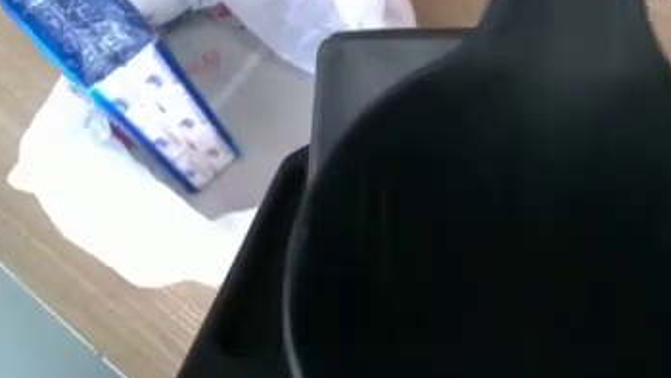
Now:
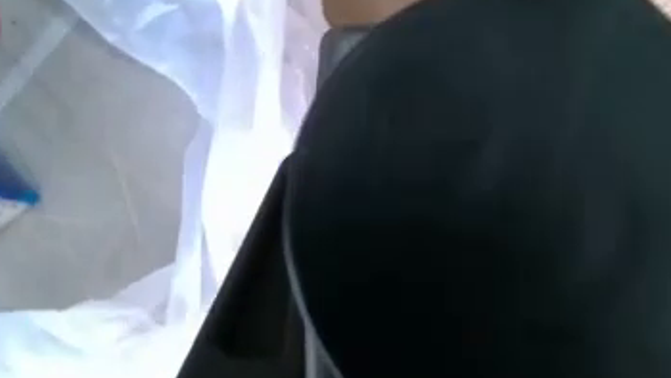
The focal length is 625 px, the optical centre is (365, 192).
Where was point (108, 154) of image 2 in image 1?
[282, 126]
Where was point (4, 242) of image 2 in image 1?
[220, 181]
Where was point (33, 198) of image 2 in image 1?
[237, 154]
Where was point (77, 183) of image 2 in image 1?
[263, 144]
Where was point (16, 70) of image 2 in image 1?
[229, 83]
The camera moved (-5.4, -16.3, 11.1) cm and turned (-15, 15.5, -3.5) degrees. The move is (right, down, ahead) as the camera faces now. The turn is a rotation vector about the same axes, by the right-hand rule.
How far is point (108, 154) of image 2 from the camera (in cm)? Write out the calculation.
Match in image 1: (282, 126)
Lens distortion: small
Corrected for the turn = (282, 126) rotated by (15, -15.5, 3.5) degrees = (96, -74)
Disparity in y = -74 - 154 = -228 px
Pixels from centre = -74 - 192 = -266 px
Depth = (focal length * move down - pixels from centre * move ahead) / disparity = (625 * (-16.3) - (-266) * 11.1) / (-228) = (-10187.5 - (-2952.6)) / (-228) = -7234.9 / (-228) = 31.7 cm
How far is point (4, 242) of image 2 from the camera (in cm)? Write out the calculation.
Match in image 1: (220, 181)
Lens distortion: small
Corrected for the turn = (220, 181) rotated by (15, -15.5, 3.5) degrees = (19, -15)
Disparity in y = -15 - 242 = -257 px
Pixels from centre = -15 - 192 = -207 px
Depth = (focal length * move down - pixels from centre * move ahead) / disparity = (625 * (-16.3) - (-207) * 11.1) / (-257) = (-10187.5 - (-2297.7)) / (-257) = -7889.8 / (-257) = 30.7 cm
